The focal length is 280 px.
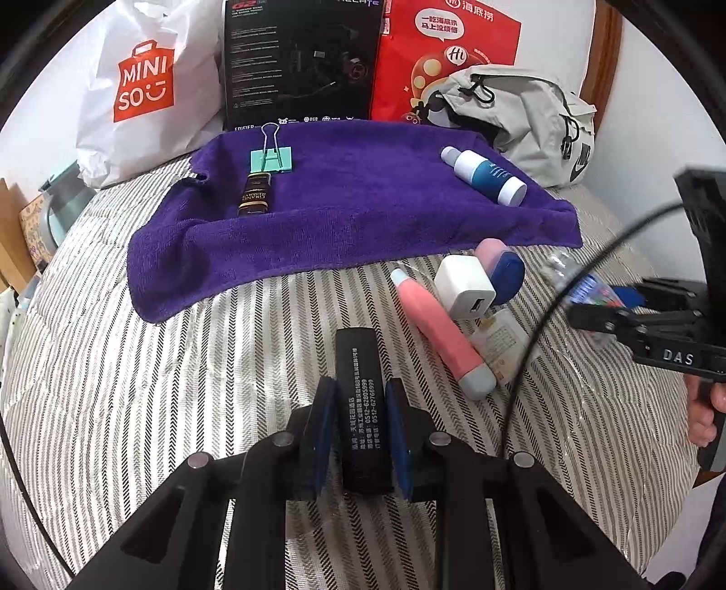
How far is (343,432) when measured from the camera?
0.348 ft

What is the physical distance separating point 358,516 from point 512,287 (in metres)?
0.144

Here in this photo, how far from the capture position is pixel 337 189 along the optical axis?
225 mm

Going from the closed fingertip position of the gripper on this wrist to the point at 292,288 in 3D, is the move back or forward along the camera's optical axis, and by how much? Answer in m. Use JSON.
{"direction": "forward", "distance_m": 0.031}

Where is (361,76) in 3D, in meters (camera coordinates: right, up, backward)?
(0.005, 0.333, -0.283)

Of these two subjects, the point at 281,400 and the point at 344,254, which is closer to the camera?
the point at 281,400

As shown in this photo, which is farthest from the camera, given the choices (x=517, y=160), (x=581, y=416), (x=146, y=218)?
(x=517, y=160)

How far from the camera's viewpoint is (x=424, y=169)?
0.272 metres

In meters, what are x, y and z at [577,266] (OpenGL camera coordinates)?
(0.213, 0.048, -0.206)

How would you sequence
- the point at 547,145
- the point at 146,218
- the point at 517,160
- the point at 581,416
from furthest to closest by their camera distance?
the point at 517,160, the point at 547,145, the point at 146,218, the point at 581,416

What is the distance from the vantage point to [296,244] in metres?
0.154

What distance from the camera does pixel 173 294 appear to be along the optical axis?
136mm

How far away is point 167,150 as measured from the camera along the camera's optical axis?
0.830ft

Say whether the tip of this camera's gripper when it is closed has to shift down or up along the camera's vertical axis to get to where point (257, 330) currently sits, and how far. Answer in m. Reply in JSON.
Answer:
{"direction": "up", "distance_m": 0.027}

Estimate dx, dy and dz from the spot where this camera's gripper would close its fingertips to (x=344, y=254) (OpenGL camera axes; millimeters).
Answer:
(-8, 71, -35)

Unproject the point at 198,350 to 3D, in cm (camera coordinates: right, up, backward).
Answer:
(-8.5, -1.9, -13.1)

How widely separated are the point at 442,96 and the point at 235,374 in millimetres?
431

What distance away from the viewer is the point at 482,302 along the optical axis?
0.483ft

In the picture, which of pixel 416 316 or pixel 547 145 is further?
pixel 547 145

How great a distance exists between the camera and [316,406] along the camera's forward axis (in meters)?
0.098

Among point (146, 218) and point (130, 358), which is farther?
point (146, 218)

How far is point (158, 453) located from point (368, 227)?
0.548 ft

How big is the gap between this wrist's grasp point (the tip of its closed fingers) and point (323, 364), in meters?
0.020

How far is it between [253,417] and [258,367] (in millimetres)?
26

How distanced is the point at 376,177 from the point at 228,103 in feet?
0.840

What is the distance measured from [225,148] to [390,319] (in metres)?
0.257

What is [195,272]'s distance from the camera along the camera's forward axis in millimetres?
141
